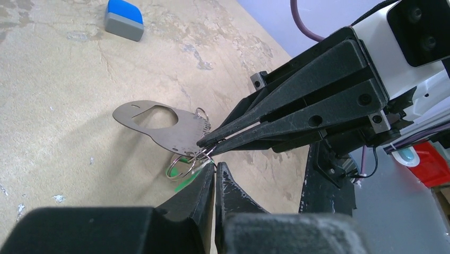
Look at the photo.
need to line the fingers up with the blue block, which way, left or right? left
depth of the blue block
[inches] 11.0 inches
